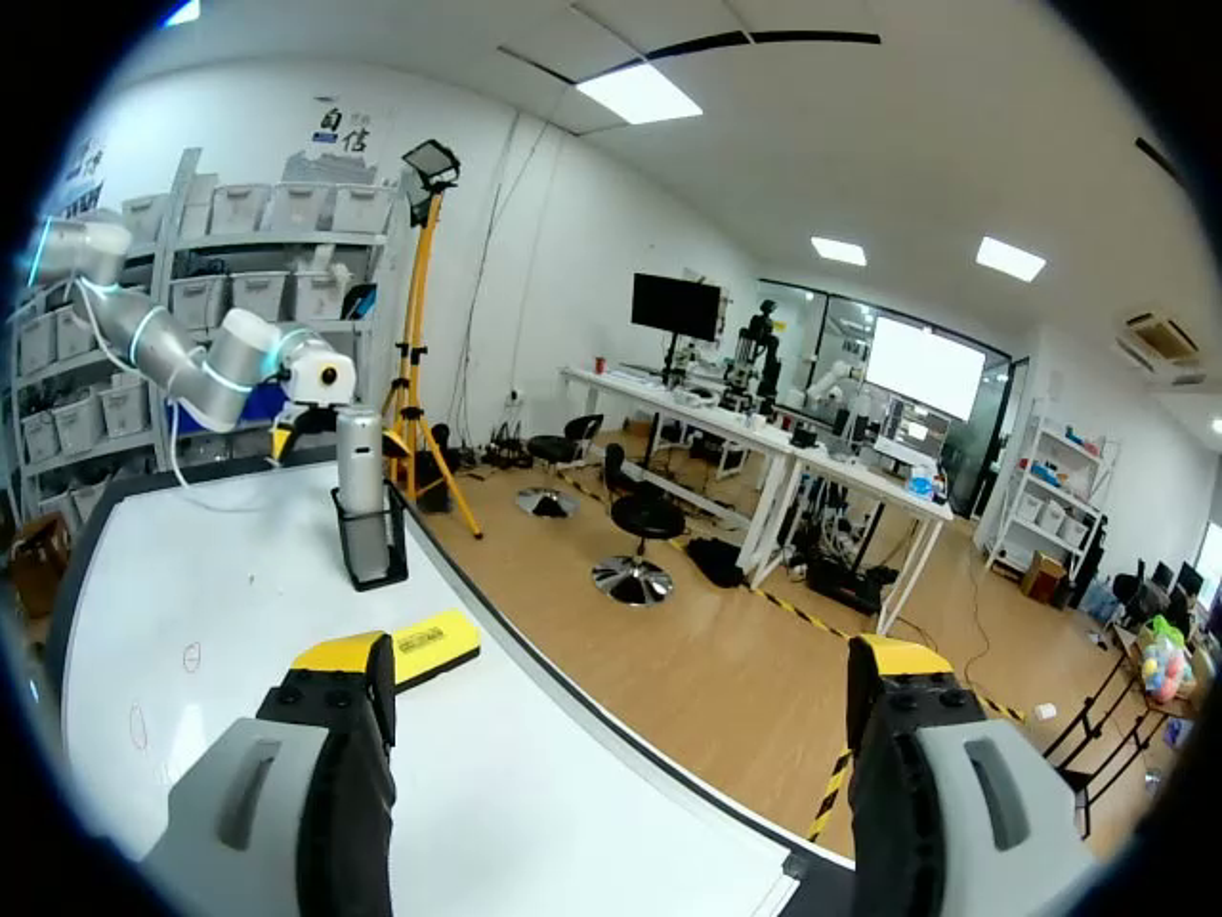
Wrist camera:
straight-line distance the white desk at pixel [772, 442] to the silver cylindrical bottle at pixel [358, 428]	1677 millimeters
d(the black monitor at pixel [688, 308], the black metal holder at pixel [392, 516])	2294 millimeters
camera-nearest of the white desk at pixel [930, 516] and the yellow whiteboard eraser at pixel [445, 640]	the yellow whiteboard eraser
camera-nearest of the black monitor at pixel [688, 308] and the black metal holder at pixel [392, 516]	the black metal holder
